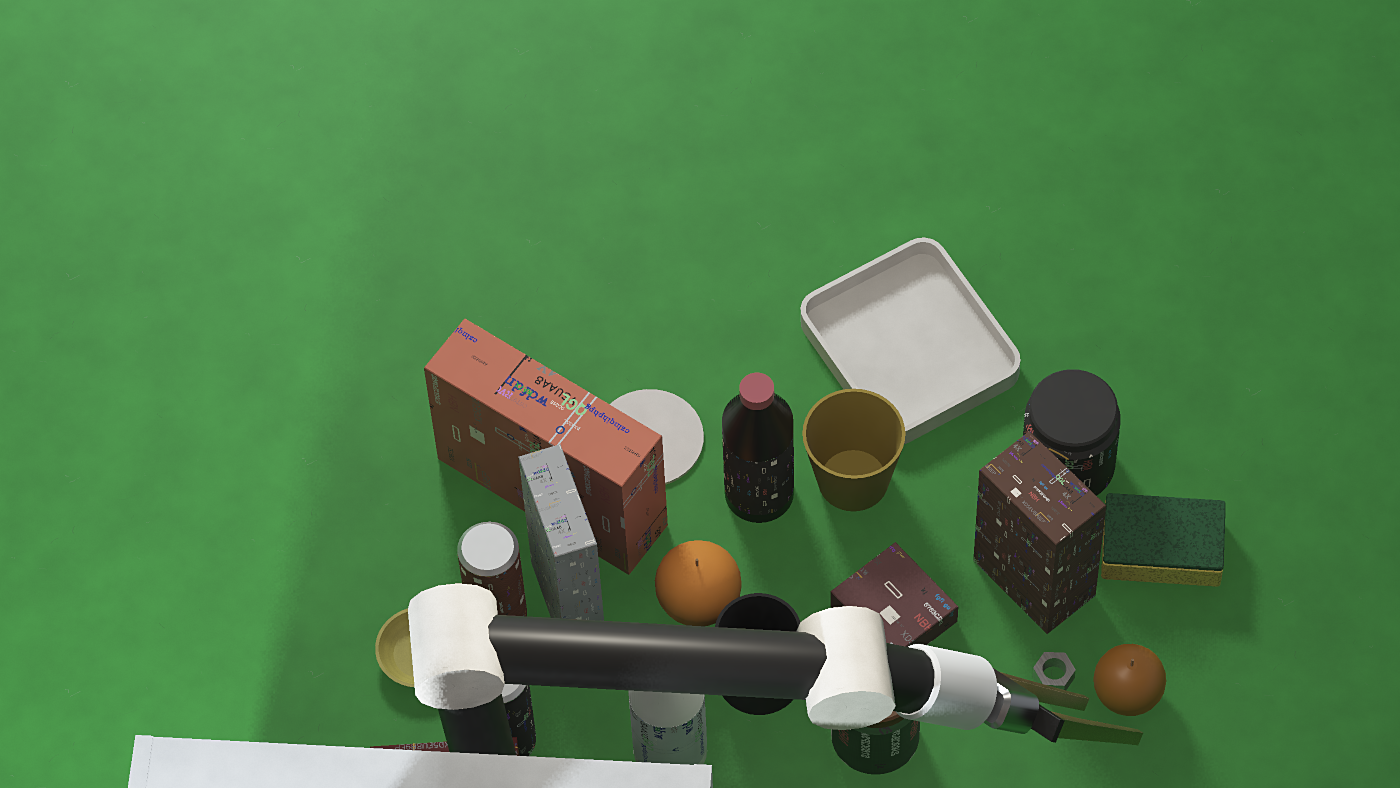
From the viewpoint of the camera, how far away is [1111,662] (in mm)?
3819

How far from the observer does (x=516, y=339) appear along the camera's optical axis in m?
4.06

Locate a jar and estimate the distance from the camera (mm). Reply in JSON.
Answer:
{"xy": [1077, 424], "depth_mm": 3875}

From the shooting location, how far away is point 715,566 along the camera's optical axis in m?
3.86

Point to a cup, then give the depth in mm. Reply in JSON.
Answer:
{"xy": [853, 446], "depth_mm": 3981}

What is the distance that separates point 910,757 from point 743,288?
502 mm

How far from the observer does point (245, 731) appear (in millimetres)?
3865

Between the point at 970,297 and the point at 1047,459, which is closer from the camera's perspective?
the point at 1047,459

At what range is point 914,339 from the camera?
4042 mm

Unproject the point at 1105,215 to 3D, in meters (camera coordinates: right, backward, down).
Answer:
(0.377, -4.107, -0.166)

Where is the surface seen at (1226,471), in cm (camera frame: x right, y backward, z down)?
(47.3, -397.0, 7.0)

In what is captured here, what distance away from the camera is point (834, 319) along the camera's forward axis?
13.303 feet

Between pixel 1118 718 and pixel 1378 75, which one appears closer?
pixel 1118 718

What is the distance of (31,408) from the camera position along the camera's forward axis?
13.227 feet

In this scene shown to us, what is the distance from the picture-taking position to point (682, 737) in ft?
12.32

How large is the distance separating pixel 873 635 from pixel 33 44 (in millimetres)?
1265

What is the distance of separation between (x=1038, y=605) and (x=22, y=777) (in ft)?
2.95

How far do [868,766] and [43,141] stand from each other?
101.5cm
